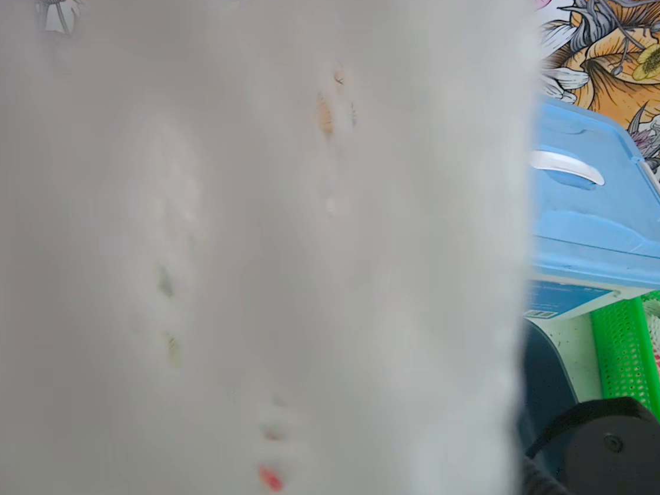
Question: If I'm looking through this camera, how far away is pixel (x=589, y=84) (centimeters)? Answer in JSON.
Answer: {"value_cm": 55.9}

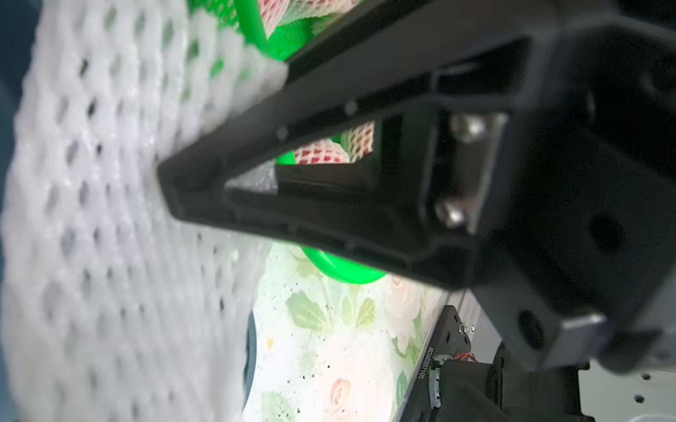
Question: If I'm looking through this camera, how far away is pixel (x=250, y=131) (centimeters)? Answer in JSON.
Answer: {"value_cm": 8.6}

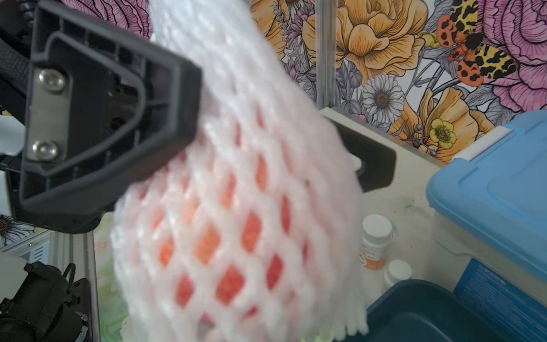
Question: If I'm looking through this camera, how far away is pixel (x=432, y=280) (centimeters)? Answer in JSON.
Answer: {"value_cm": 39.1}

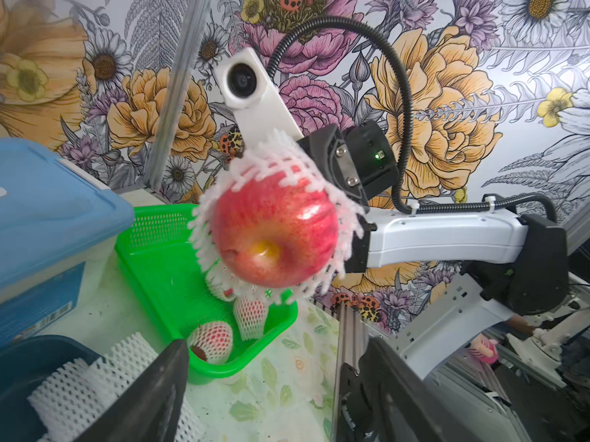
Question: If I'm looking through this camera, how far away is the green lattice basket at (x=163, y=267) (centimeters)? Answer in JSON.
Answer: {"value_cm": 54.3}

